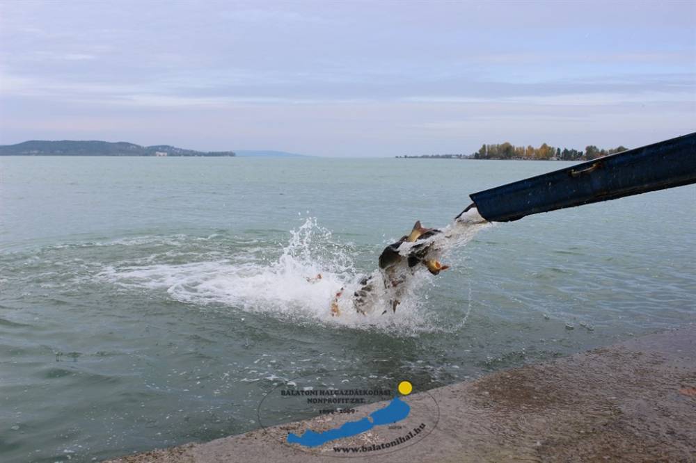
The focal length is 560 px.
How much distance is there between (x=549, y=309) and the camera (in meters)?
8.64

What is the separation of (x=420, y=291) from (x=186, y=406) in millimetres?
5024

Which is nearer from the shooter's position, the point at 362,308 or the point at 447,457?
the point at 447,457

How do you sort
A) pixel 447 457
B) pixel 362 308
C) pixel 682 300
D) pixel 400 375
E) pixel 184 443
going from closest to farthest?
pixel 447 457, pixel 184 443, pixel 400 375, pixel 362 308, pixel 682 300

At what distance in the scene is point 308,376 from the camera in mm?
5883

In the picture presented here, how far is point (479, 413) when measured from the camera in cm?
422

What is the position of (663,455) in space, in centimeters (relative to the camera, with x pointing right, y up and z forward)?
(207, -147, 367)

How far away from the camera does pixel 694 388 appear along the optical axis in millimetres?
4777

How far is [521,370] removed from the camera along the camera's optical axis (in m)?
5.17

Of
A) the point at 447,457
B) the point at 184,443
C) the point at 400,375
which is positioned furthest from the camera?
the point at 400,375

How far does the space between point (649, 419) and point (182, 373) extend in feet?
14.5

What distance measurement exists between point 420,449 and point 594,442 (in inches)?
47.2

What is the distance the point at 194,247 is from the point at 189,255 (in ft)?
3.70

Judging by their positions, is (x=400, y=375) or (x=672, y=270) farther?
(x=672, y=270)

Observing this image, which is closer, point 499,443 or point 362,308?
point 499,443

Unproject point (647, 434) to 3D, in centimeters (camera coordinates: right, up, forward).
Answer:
(211, -143, 394)

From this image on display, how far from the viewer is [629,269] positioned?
39.4 ft

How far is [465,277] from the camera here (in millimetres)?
10781

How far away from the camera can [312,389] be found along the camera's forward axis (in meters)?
5.53

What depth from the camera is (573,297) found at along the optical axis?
9.43 metres

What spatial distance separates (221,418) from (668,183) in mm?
4106

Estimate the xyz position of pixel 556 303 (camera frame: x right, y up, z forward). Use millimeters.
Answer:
(3349, -1157, 8992)

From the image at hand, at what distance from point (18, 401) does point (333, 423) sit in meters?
3.33
